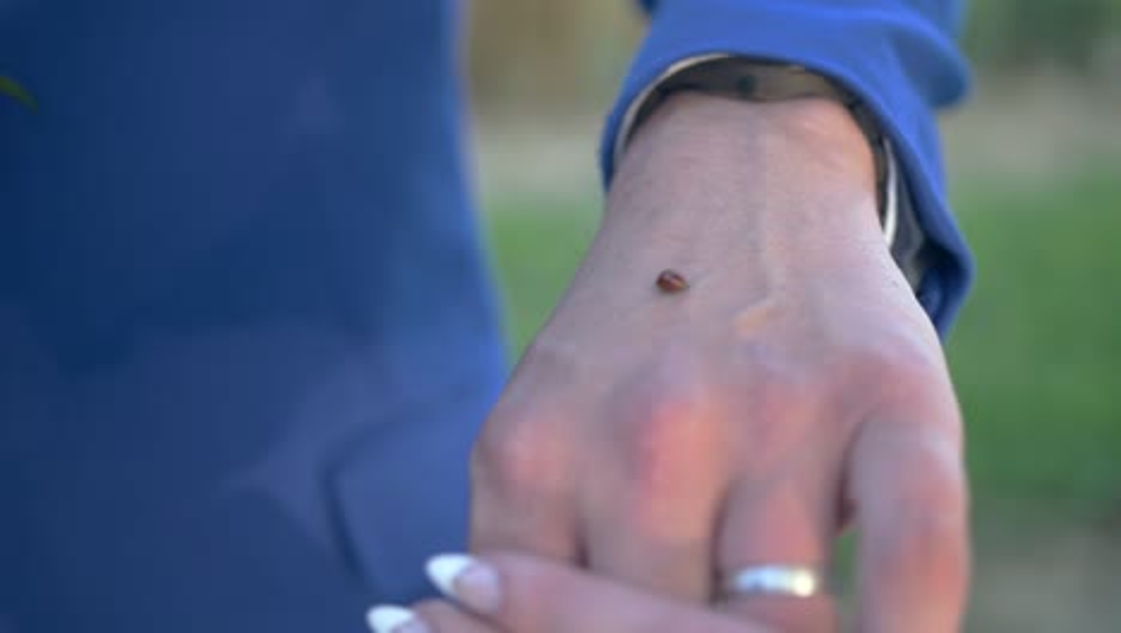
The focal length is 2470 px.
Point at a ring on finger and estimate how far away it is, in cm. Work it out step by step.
Location: (774, 581)
Edges: (722, 583), (822, 579)
Span in pixels = √((822 − 722)² + (583 − 579)²) = 100 px
True span ≈ 2.0 cm
Distance from the camera = focal length × true span / span in pixels = 2470 × 2.0 / 100 = 49.4 cm
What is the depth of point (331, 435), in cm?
73.0
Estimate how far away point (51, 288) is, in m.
0.697
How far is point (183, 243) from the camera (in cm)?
71.0
